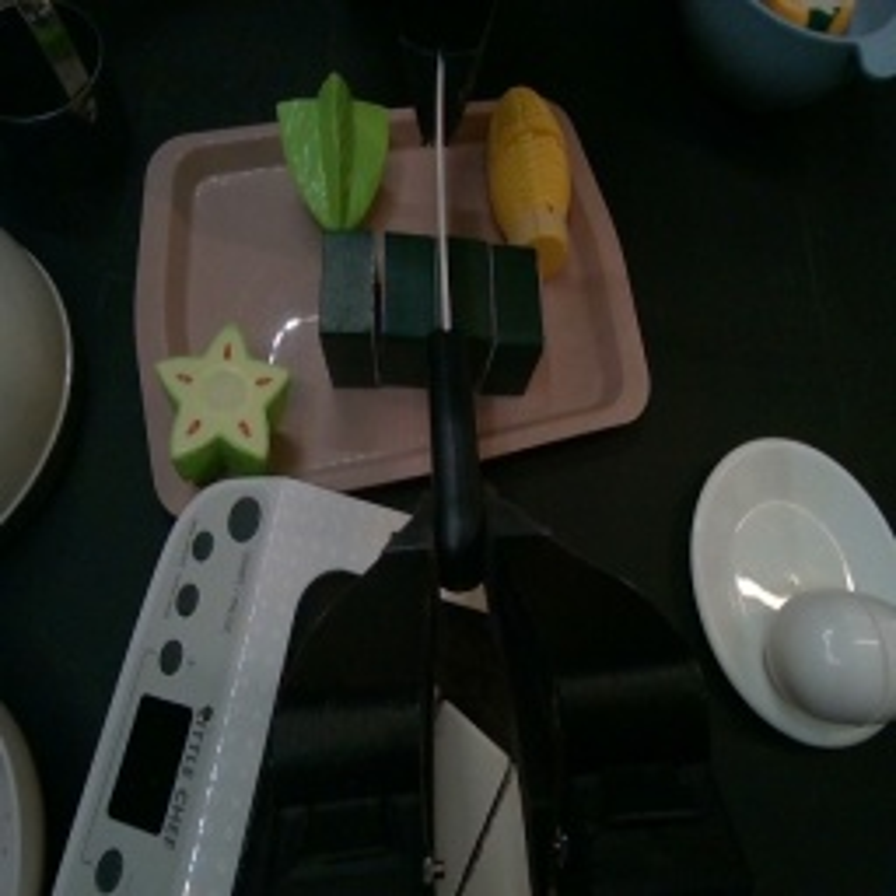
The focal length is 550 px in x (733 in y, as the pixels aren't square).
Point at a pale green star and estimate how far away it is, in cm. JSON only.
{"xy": [218, 397], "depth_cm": 21.3}
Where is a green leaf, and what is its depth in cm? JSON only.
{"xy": [344, 148], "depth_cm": 26.4}
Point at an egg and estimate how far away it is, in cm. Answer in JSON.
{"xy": [831, 659], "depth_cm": 19.8}
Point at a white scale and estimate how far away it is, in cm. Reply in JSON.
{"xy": [229, 649], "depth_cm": 18.7}
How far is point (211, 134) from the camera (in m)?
0.282
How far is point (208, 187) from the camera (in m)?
0.282
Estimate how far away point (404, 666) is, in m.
0.080
